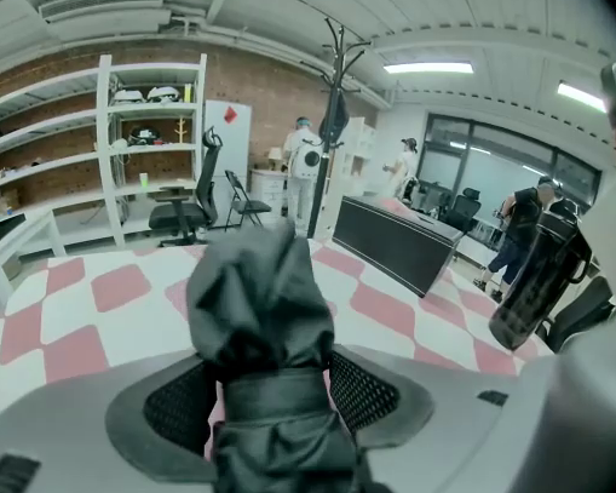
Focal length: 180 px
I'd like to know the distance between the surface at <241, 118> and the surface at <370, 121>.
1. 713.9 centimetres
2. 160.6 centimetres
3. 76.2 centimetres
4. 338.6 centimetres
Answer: 4
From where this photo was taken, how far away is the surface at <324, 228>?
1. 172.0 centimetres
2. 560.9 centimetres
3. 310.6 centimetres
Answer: 3
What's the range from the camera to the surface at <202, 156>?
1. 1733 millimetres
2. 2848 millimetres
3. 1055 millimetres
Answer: 1
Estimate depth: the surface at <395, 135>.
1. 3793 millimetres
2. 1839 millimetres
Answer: 1
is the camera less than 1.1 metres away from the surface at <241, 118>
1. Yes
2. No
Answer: 2
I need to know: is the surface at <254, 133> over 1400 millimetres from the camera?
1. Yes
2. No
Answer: 1
